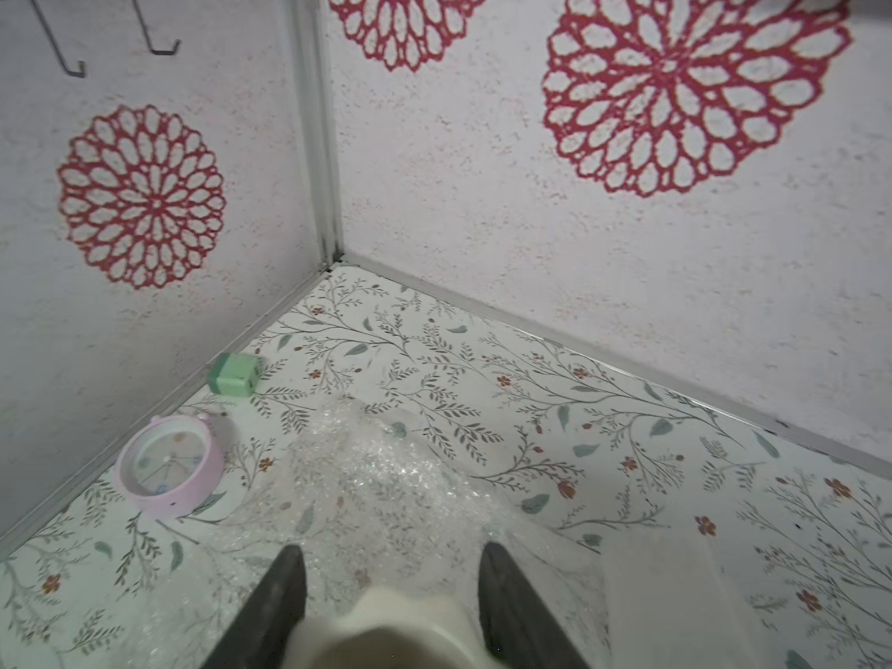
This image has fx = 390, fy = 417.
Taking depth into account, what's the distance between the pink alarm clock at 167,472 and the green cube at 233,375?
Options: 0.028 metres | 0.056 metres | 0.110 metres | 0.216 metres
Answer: 0.110 metres
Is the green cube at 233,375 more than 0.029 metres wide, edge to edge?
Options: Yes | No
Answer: Yes
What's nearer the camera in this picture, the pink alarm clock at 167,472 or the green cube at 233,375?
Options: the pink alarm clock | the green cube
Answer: the pink alarm clock
